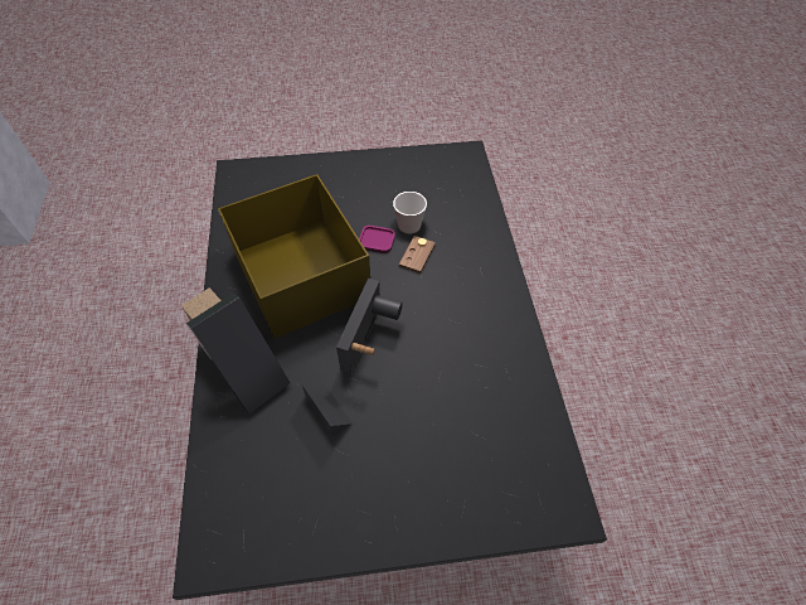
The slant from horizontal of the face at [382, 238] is 1 degree.
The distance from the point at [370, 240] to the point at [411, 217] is 4.8 inches.
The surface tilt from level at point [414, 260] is 2 degrees.
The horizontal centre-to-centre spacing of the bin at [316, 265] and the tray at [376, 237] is 8.3 inches.
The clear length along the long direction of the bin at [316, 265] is 10.8 inches.
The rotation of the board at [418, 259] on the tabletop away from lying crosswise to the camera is 67 degrees.
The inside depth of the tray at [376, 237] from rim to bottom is 0.3 inches.
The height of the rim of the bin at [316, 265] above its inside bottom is 6.0 inches.
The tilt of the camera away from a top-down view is 35 degrees.
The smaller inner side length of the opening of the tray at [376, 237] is 2.5 inches.
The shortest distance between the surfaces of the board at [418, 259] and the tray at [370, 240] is 1.5 inches.
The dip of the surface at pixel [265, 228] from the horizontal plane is 90 degrees.
